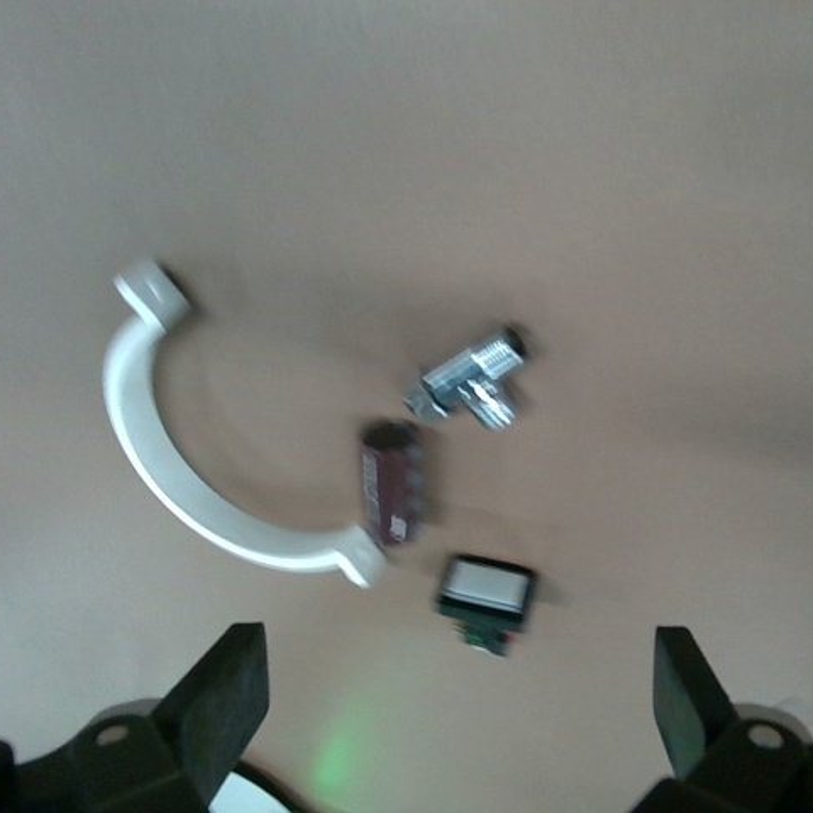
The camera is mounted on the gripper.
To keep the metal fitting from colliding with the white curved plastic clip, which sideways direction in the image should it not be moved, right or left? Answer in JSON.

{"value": "left"}

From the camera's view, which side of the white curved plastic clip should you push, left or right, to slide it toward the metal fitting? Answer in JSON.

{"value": "left"}

